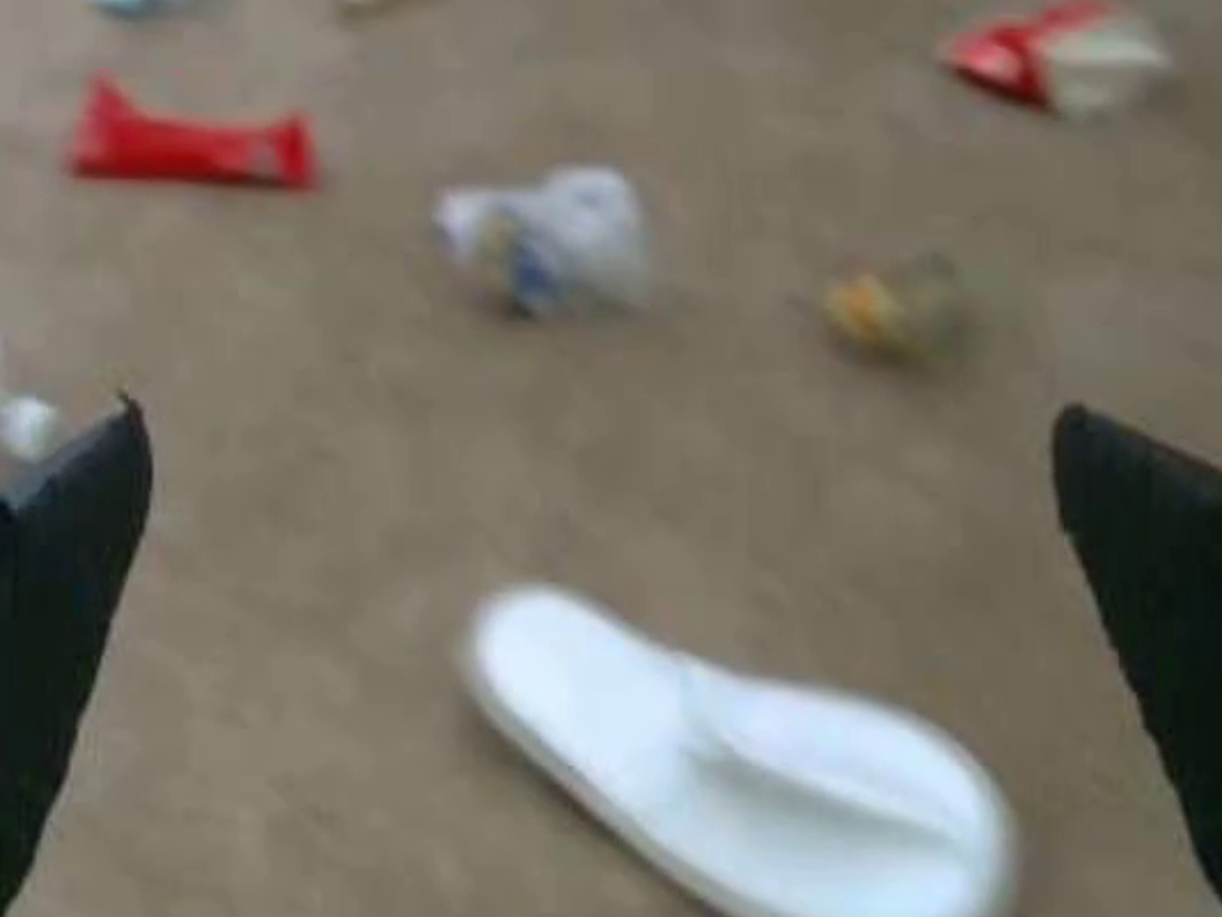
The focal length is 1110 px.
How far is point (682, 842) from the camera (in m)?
0.51
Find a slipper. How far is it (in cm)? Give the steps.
Location: (824, 817)
Endpoints: (477, 700), (1013, 890)
Apparent span = √((1013 − 477)² + (890 − 700)²) = 569 px
Real span ≈ 25.6 cm
Distance = focal length × real span ÷ apparent span = 1110 × 25.6 ÷ 569 = 49.9 cm
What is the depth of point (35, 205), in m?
0.95
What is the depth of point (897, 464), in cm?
66.3
